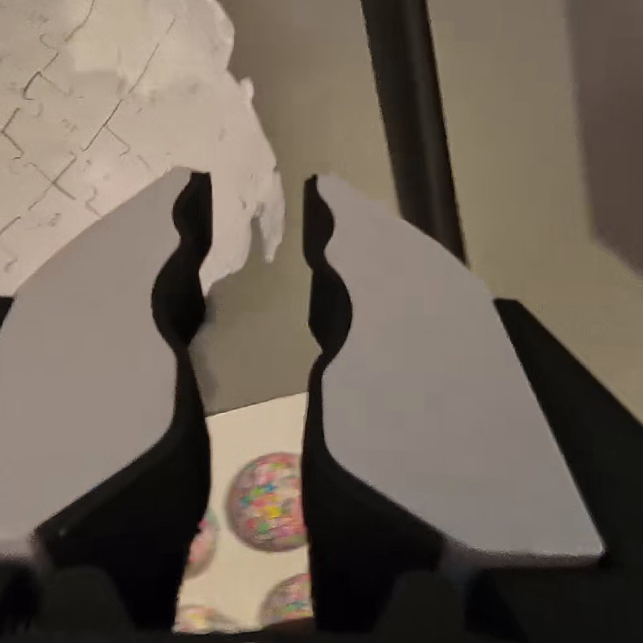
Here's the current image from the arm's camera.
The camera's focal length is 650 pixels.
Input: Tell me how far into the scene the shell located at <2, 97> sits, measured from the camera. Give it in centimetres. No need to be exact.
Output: 20
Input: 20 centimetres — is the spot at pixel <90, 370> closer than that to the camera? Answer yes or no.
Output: Yes.
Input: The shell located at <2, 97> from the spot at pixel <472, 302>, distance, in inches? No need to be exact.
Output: 7
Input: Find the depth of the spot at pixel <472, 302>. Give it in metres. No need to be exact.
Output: 0.10
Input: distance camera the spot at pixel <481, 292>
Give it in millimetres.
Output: 98
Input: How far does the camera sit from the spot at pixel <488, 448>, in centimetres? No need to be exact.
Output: 8
